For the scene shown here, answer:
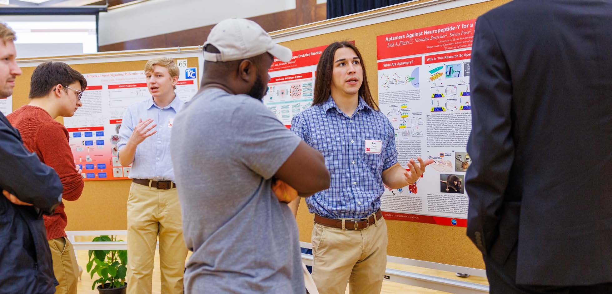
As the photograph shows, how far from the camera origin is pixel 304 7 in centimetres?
482

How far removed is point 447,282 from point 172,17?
4581mm

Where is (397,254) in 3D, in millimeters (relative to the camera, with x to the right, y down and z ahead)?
(569, 664, 2715)

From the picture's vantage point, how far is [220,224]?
112 centimetres

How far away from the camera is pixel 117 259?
4.16m

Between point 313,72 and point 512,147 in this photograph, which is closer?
point 512,147

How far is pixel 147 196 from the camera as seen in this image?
292 centimetres

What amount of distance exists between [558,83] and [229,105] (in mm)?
912

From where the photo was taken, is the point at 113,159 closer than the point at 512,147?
No

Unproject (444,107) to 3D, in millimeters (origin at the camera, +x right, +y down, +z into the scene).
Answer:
(769, -217, 2439)

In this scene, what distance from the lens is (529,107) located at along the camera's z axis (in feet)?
4.11

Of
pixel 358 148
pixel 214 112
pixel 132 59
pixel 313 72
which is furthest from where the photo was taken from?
pixel 132 59

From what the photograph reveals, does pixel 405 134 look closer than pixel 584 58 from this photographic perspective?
No

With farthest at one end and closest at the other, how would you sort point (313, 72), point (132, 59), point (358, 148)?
point (132, 59) > point (313, 72) > point (358, 148)

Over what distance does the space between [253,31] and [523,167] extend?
0.86 m

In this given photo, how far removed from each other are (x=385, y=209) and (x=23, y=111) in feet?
6.67

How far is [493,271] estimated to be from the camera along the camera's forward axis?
1361mm

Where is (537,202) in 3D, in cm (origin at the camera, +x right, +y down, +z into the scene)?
(65, 16, 123)

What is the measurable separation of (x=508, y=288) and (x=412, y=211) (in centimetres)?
130

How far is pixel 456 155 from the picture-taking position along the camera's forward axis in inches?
95.0

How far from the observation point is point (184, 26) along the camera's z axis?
545 centimetres

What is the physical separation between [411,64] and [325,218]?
3.44 feet

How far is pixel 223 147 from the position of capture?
1.08 m
